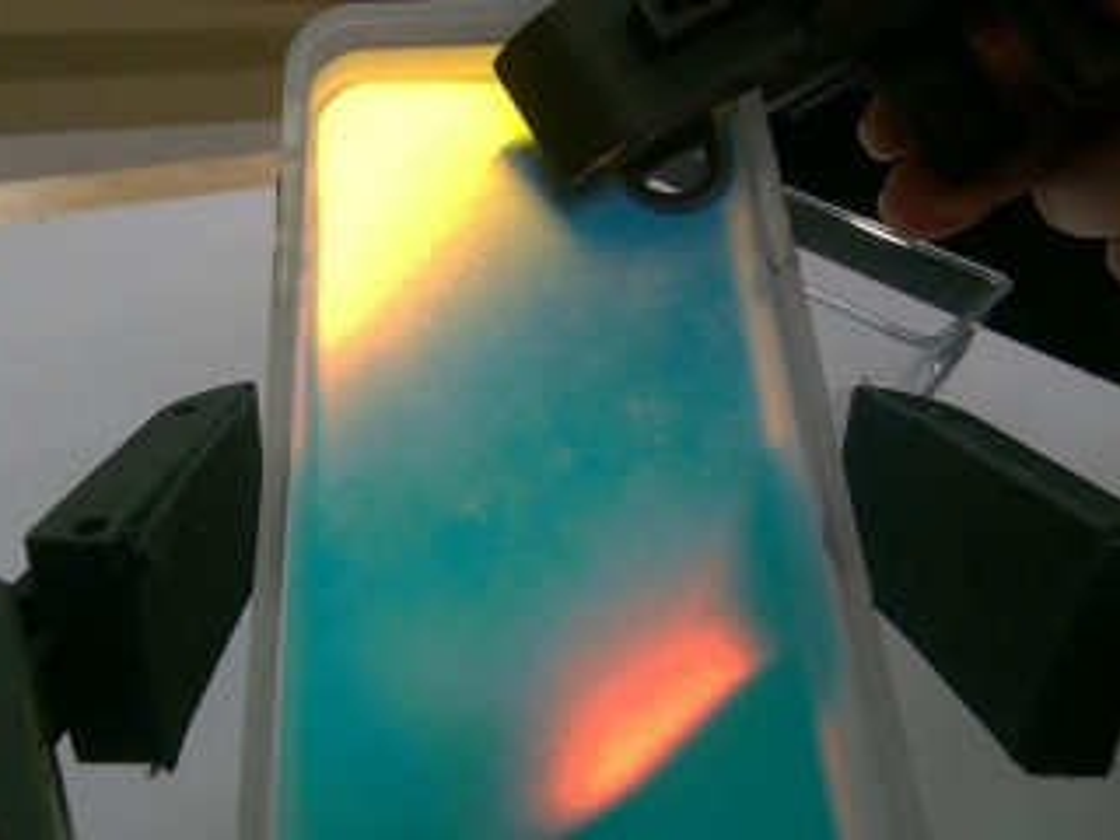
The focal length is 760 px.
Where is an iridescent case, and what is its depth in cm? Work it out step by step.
Position in the image: (568, 649)
Edge pixels: (267, 423), (827, 423)
Span in the image = 827 − 267 = 560 px
Physical span ≈ 6.5 cm
Distance = focal length × physical span ÷ span in the image = 760 × 6.5 ÷ 560 = 8.8 cm
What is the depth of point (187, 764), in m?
0.169
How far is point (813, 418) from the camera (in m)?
0.087
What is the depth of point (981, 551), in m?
0.072
